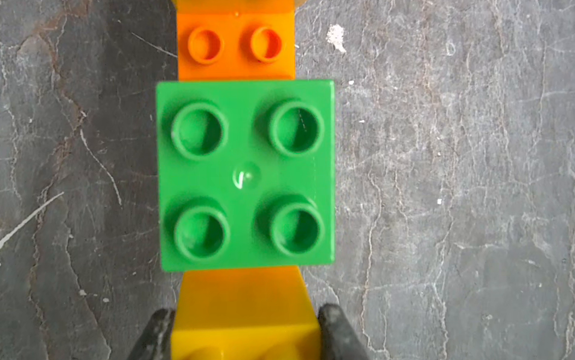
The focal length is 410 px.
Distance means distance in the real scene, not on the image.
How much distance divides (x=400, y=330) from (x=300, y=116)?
130mm

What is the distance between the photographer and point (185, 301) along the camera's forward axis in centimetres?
9.2

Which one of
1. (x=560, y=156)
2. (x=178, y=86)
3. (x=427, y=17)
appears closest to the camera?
(x=178, y=86)

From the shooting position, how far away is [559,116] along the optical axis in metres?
0.178

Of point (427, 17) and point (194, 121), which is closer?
point (194, 121)

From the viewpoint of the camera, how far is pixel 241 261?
83mm

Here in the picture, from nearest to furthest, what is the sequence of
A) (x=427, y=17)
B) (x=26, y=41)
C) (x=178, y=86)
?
(x=178, y=86) → (x=26, y=41) → (x=427, y=17)

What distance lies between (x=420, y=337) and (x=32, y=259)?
0.157 metres

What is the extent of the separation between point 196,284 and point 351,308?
3.75 inches

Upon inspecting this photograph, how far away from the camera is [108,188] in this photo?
0.151 m

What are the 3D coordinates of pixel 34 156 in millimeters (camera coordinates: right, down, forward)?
(-95, -8, 144)

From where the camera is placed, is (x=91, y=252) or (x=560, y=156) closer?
(x=91, y=252)

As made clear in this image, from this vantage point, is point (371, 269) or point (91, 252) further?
point (371, 269)

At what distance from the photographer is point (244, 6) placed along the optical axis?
0.080 metres

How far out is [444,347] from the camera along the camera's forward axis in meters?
0.188

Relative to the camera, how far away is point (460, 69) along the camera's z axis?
0.547ft

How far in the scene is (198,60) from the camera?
8.4cm

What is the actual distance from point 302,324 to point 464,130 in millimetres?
119

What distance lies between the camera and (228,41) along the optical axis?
86mm

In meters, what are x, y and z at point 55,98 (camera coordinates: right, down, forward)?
(-0.087, -0.028, 0.141)

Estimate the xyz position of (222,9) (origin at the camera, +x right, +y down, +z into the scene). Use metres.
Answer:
(-0.014, -0.034, 0.082)

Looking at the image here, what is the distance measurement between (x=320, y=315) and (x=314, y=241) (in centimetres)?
2.3

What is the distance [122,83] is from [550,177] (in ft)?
0.582
